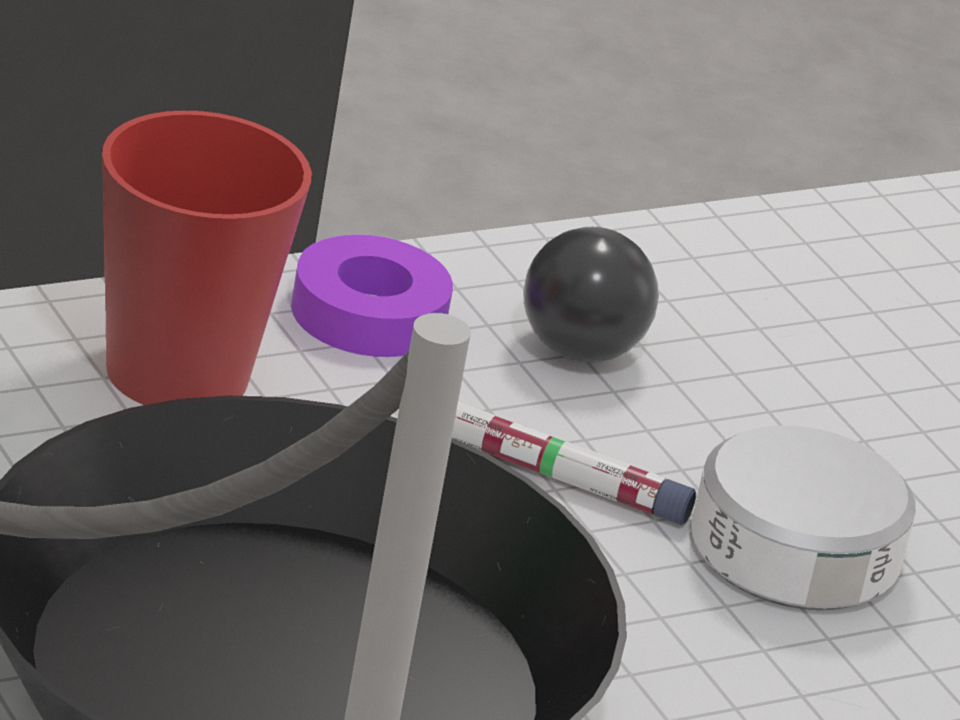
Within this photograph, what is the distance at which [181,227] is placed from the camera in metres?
1.641

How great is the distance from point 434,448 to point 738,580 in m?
0.409

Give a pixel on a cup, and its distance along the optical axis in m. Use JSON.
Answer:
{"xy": [190, 262], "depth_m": 1.651}

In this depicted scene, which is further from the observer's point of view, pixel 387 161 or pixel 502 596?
pixel 387 161

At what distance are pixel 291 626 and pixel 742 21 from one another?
233.0 cm

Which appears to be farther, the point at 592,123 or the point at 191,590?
the point at 592,123

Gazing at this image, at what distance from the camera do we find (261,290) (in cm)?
167.6

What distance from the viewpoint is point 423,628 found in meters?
1.595

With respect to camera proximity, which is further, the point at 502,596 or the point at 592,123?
the point at 592,123

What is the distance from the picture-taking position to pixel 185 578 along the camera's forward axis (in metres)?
1.598

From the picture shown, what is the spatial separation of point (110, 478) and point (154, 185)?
0.154 metres

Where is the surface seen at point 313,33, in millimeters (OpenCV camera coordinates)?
(-108, -213, 2762)

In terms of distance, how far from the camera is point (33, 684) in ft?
4.841

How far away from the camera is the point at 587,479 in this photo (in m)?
1.690

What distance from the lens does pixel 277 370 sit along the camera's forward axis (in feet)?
5.702

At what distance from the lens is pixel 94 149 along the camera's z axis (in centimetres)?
275.0

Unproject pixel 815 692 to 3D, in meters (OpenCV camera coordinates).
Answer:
(0.127, 0.126, 1.607)

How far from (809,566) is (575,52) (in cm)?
214.7

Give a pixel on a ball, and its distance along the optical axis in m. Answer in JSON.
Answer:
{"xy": [590, 294], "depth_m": 1.744}
